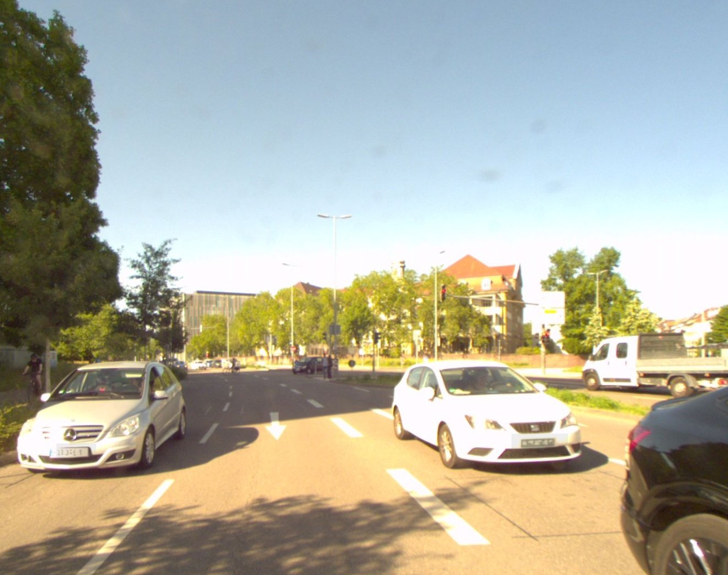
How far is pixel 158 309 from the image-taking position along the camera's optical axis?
23.2m

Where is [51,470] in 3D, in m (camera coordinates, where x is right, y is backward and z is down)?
(-4.03, -5.62, 2.30)

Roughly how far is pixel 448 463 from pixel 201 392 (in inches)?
762

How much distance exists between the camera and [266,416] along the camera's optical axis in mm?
13899

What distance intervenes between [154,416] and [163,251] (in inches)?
661

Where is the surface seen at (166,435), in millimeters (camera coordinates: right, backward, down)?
(-3369, -7802, 2460)

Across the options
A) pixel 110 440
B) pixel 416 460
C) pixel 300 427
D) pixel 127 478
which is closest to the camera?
pixel 110 440

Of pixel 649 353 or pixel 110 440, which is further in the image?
pixel 649 353

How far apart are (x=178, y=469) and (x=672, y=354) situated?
18.6 m

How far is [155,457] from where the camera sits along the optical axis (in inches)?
318

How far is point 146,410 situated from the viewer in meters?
7.08

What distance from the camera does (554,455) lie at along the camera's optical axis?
631 cm

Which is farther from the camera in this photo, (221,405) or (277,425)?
(221,405)

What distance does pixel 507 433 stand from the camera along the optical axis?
248 inches

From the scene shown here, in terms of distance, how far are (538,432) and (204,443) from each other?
6.40m

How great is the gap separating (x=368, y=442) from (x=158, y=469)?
4176 millimetres

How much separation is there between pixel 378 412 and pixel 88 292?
8578mm

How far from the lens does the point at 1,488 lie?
5976 millimetres

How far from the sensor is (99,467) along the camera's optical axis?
19.2ft

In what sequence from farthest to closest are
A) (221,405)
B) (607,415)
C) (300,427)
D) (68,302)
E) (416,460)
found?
(221,405) → (607,415) → (300,427) → (68,302) → (416,460)

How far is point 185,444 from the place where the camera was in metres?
9.41

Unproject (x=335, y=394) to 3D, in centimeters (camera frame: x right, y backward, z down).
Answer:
(-146, -2173, 467)

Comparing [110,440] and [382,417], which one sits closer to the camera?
[110,440]
